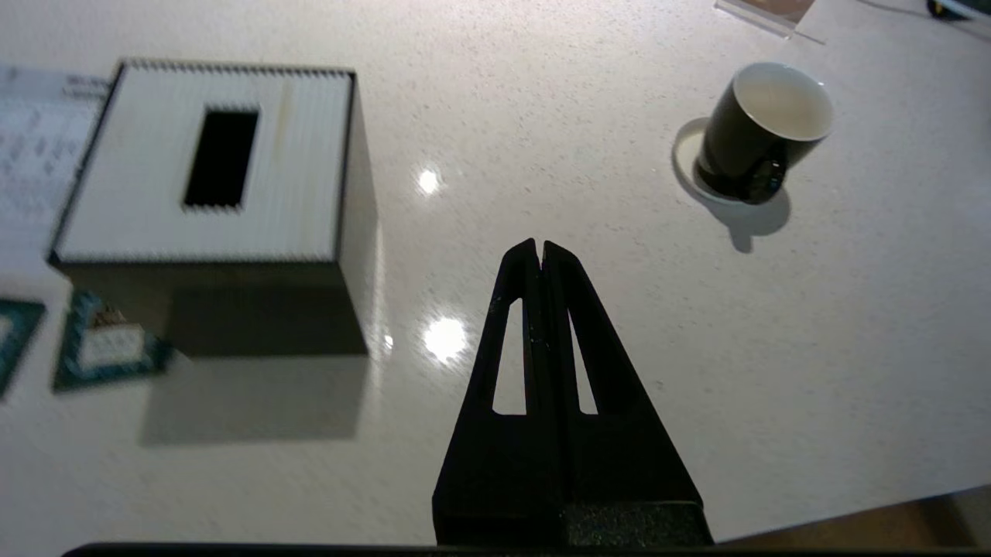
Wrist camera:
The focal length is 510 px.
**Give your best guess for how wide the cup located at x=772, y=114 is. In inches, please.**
About 3.2 inches

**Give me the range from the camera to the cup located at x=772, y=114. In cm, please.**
About 41.9 centimetres

